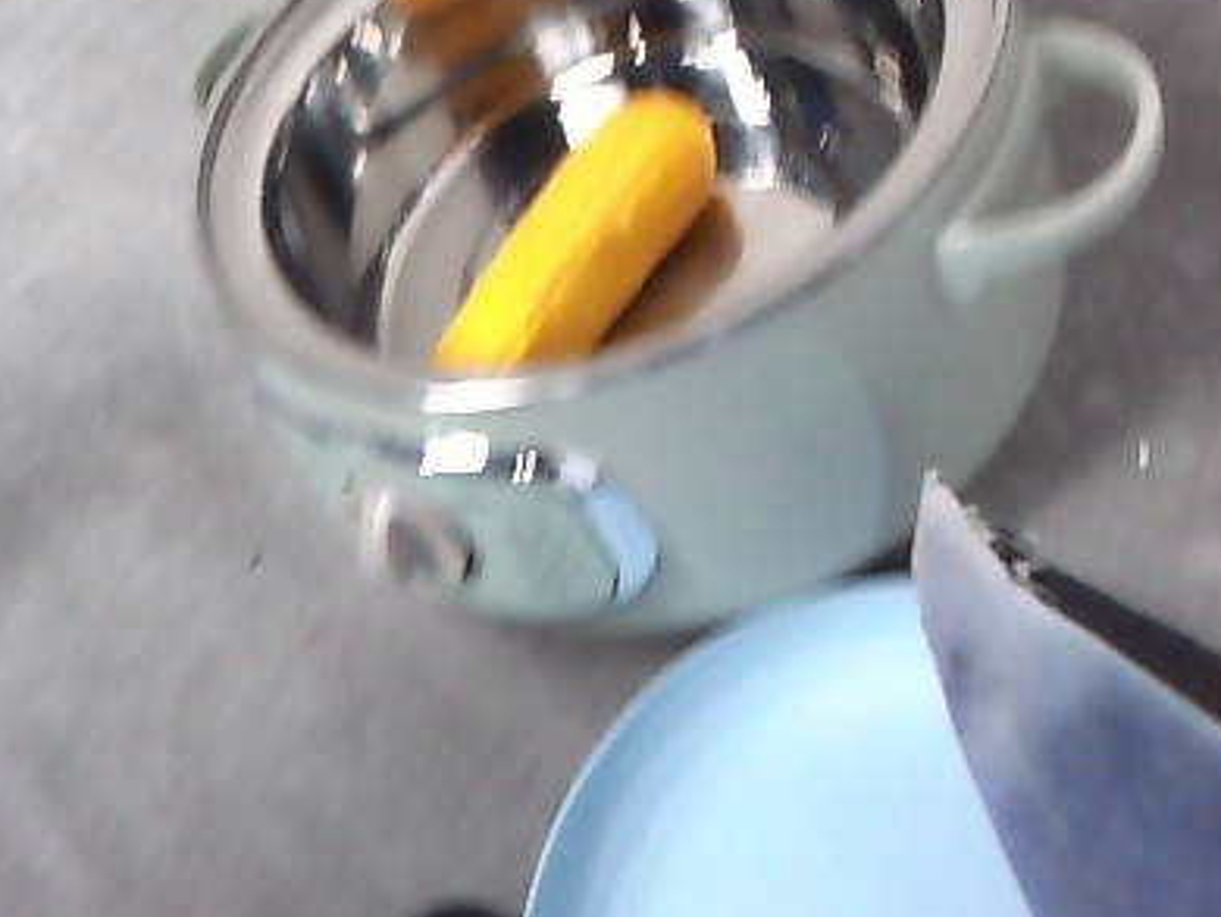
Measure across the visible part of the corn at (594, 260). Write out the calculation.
Real size ≈ 4.4 cm
Edges: (530, 204), (636, 296)
Size in pixels = sqrt((636 - 530)^2 + (296 - 204)^2) = 140 px
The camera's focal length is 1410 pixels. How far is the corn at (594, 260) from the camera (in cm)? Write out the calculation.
Depth = focal length * real size / size in pixels = 1410 * 4.4 / 140 = 44.3 cm
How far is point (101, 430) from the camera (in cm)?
57.4
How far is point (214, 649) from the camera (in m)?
0.48
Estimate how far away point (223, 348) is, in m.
0.58
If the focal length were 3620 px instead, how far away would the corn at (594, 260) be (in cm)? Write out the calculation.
Depth = focal length * real size / size in pixels = 3620 * 4.4 / 140 = 113.8 cm
